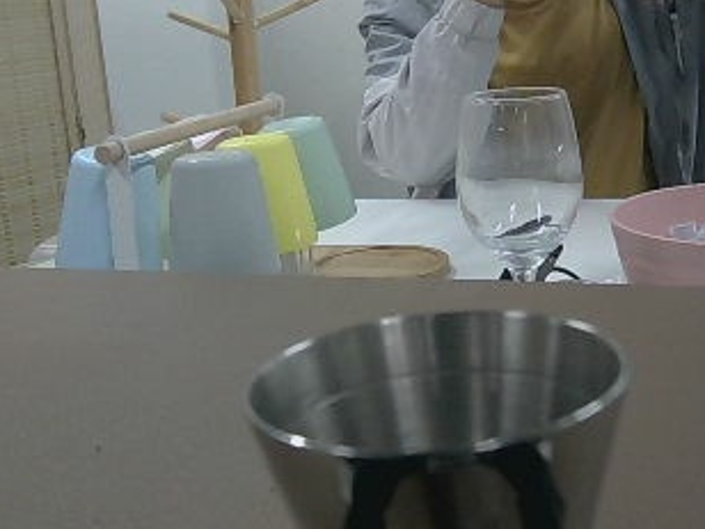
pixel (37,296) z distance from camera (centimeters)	63.1
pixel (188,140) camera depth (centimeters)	79.8
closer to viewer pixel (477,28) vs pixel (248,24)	pixel (248,24)
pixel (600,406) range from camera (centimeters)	11.8
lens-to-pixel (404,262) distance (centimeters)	100.0
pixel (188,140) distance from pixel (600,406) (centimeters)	70.4
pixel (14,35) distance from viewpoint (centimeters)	183.8
